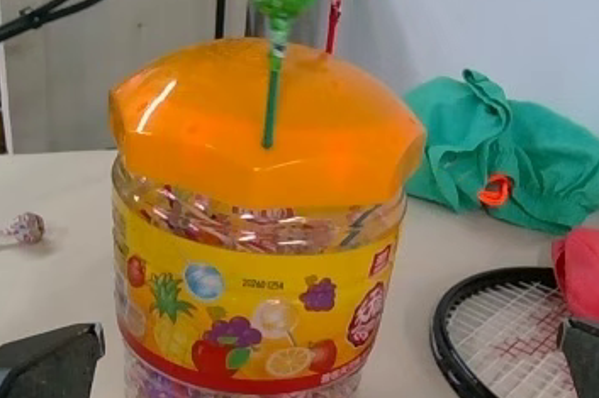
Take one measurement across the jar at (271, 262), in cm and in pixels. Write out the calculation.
True size ≈ 13.3 cm
Edge pixels: (116, 266), (393, 259)
Size in pixels = √((393 − 116)² + (266 − 259)²) = 277 px
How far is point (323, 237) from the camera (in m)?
0.29
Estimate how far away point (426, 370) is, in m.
0.46
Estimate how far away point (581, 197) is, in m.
0.68
